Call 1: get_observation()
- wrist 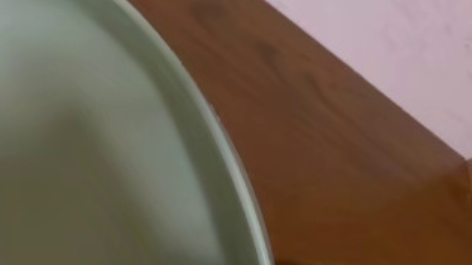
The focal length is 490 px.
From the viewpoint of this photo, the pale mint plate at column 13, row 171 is 14.3 centimeters away.
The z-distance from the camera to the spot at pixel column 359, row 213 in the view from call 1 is 53.8 centimeters.
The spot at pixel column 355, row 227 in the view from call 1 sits 52.3 centimeters from the camera.
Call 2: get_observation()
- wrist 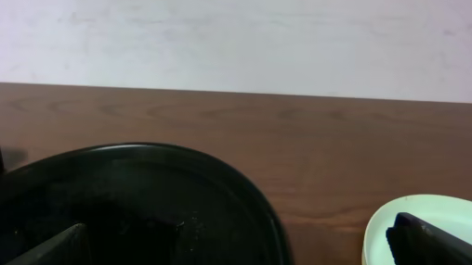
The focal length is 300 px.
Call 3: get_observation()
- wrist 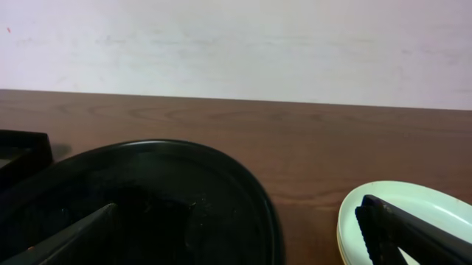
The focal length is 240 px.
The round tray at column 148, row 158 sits 40.0 centimeters from the camera.
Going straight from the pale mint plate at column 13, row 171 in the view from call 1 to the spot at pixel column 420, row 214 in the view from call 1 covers 58.2 centimeters.
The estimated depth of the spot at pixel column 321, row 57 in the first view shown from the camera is 61.8 centimeters.
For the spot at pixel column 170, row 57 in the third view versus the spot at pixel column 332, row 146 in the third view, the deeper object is the spot at pixel column 170, row 57 in the third view.
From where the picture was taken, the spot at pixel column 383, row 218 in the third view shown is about 8.0 centimeters away.
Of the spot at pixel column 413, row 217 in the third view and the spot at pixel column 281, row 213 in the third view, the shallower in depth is the spot at pixel column 413, row 217 in the third view.
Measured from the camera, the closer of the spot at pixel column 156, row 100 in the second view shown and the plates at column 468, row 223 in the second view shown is the plates at column 468, row 223 in the second view shown.
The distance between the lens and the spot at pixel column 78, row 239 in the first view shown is 13.2 centimeters.
